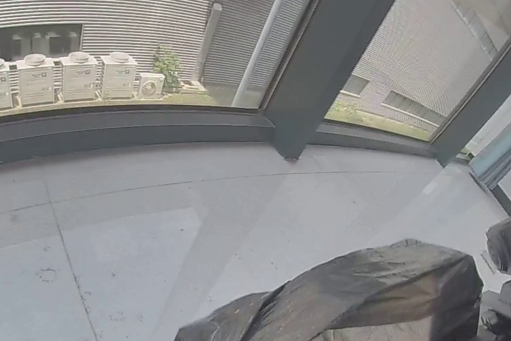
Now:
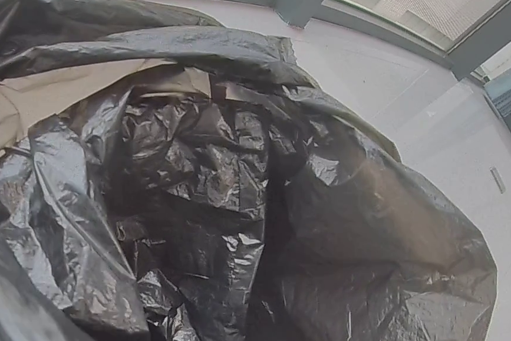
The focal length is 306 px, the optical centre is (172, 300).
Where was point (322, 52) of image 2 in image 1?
[316, 181]
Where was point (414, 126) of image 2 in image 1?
[402, 236]
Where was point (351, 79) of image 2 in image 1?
[343, 203]
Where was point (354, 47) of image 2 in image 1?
[344, 166]
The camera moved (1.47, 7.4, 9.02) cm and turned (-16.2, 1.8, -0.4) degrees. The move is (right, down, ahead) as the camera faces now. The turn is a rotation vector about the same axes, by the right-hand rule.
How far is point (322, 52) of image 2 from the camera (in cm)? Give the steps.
Same point in image 1: (316, 181)
Lens distortion: too large to triangulate
Depth ≈ 57.7 cm
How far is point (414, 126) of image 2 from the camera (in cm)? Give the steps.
Same point in image 1: (402, 236)
Lens distortion: too large to triangulate
Depth ≈ 63.5 cm
